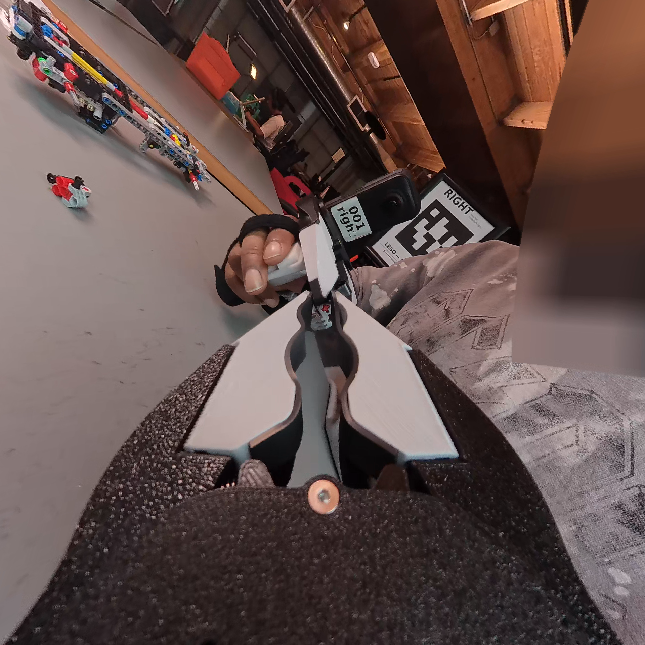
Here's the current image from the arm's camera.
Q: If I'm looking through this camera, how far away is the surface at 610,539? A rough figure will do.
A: The camera is 6in from the surface at 610,539.
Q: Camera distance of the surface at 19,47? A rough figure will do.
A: Approximately 10in.
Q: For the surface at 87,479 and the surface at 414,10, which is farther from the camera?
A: The surface at 414,10 is the more distant one.
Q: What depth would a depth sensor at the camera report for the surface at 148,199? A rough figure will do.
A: It's 12in away.
